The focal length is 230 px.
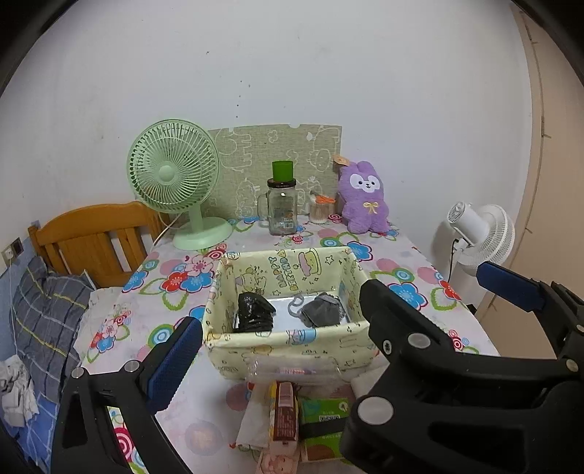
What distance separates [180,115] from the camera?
1.663 feet

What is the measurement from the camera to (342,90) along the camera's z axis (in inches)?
20.43

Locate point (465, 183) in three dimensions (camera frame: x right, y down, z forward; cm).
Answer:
(70.8, -29.7, 69.6)

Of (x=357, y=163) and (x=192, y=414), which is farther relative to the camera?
(x=357, y=163)

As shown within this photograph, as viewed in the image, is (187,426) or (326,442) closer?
(326,442)

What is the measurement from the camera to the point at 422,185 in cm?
69.6

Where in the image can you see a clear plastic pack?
(292, 368)

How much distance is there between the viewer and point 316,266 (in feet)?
1.133

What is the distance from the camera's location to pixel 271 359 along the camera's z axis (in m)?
0.227

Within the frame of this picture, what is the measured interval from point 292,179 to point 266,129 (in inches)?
7.55

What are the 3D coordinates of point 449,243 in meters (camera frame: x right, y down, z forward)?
(0.705, -0.051, 0.843)

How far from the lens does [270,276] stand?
343 mm

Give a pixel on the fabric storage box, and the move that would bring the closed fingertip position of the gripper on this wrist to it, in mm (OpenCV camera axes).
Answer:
(288, 346), offset (-5, 59, 84)

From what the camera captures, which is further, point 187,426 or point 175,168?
point 175,168

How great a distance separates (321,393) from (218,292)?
182 millimetres

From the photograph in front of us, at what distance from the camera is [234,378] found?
9.69 inches

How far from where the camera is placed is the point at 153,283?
41.8 cm

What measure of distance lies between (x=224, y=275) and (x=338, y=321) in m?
0.174

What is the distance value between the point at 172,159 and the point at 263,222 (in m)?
0.343
